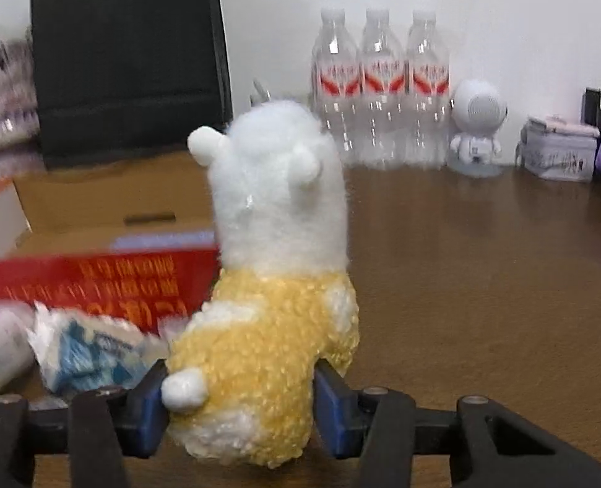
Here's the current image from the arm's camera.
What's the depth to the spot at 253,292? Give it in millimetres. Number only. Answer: 149
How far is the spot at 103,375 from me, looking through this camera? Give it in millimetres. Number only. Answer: 215
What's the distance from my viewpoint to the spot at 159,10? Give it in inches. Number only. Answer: 19.5
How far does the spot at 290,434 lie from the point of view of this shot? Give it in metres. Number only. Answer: 0.129
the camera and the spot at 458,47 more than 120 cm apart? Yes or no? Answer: No.
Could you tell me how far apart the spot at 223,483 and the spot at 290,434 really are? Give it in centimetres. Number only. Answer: 9.1
